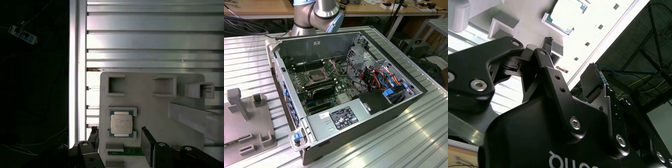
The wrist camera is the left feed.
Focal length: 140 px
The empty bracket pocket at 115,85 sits 11 inches from the camera.
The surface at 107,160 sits 11 inches from the camera.
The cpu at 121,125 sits 11 inches from the camera.
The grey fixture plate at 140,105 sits 11 inches from the camera.
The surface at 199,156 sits 4 inches from the camera.
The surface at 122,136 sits 11 inches from the camera.
